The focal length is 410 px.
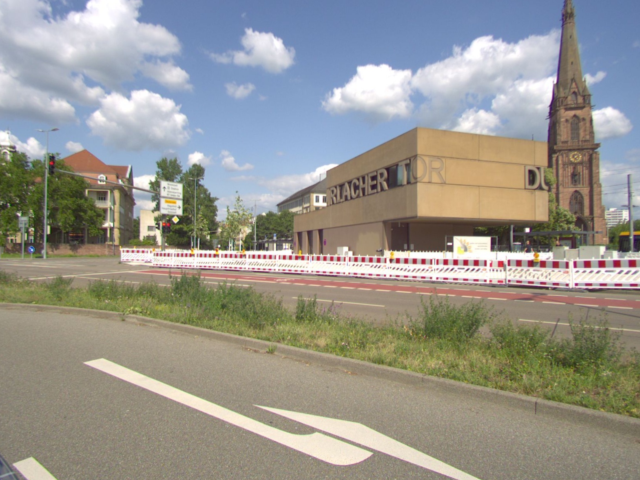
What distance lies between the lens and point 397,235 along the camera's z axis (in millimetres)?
25596

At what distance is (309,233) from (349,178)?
33.1 feet

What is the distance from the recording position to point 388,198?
24546mm

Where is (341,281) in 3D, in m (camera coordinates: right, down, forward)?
(0.92, 1.77, 17.91)

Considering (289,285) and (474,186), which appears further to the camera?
(474,186)

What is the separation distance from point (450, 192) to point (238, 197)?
57.2 feet

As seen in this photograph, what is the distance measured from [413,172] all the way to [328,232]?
40.4 ft

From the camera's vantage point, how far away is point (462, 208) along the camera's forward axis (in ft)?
74.8

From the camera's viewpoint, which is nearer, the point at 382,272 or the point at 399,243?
the point at 382,272

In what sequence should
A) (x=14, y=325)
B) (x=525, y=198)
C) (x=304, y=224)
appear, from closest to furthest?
(x=14, y=325) < (x=525, y=198) < (x=304, y=224)

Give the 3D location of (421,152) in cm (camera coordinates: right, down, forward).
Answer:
(539, -453, 2194)

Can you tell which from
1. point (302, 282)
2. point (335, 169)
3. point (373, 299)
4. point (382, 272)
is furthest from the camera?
point (335, 169)

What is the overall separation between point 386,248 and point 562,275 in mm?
9130

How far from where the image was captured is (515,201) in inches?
949

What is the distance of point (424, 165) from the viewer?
2200 centimetres

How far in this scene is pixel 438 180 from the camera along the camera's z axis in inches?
877

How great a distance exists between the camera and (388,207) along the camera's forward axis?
24.5m

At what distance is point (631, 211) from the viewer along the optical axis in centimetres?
3287

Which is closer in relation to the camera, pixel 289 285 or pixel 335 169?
pixel 289 285

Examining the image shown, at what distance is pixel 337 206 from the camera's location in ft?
103

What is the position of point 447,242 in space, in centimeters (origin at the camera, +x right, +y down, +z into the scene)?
(816, 14, 2669)

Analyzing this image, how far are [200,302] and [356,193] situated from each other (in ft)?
70.5

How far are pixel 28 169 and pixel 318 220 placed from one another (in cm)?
6944
